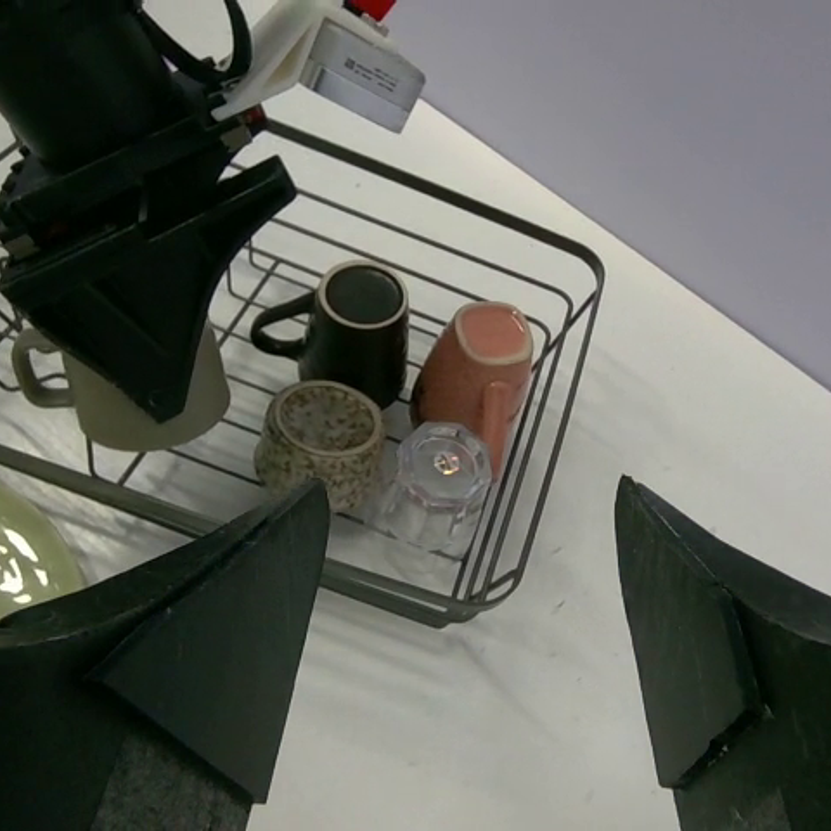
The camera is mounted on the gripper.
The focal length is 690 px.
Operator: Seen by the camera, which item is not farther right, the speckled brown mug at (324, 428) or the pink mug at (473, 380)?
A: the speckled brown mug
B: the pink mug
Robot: A
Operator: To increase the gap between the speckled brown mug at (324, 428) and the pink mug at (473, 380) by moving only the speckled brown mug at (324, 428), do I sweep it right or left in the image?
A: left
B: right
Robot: A
